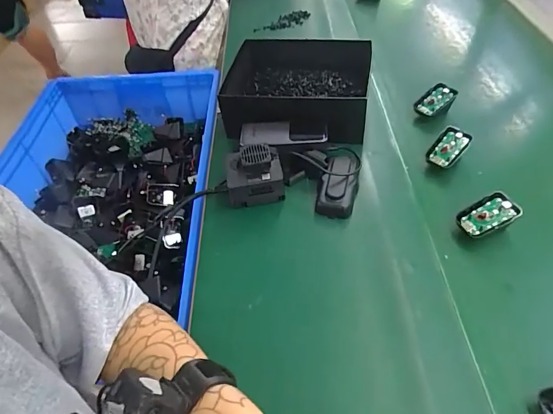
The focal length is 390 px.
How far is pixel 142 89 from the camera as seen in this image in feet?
3.12

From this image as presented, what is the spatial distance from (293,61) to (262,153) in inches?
10.72

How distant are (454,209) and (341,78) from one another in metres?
0.30

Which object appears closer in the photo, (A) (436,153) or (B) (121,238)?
(A) (436,153)

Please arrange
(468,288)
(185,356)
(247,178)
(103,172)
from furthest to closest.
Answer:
(103,172) > (247,178) > (468,288) > (185,356)

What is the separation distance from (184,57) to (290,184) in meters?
0.64

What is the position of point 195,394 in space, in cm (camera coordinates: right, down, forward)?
(-5.9, 13.7, 28.7)

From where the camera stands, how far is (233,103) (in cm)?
62.2

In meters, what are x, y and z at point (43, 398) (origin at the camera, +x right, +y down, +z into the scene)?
(-0.138, 0.114, 0.234)

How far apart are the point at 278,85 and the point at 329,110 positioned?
0.14m

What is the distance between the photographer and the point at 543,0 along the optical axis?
1.07m

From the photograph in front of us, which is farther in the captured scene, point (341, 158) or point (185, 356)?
point (341, 158)

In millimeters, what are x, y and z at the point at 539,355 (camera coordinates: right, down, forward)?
(276, 156, 413)

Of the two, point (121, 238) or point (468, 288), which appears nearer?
point (468, 288)

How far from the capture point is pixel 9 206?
9.62 inches

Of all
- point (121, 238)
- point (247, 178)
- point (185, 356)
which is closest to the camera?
point (185, 356)

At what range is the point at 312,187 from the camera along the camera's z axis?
584mm

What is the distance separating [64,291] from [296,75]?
55.7 centimetres

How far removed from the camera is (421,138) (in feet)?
2.14

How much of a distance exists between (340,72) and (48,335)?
1.965 ft

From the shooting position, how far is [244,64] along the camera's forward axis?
2.483ft

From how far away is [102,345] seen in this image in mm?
317

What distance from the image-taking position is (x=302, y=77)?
0.69 meters
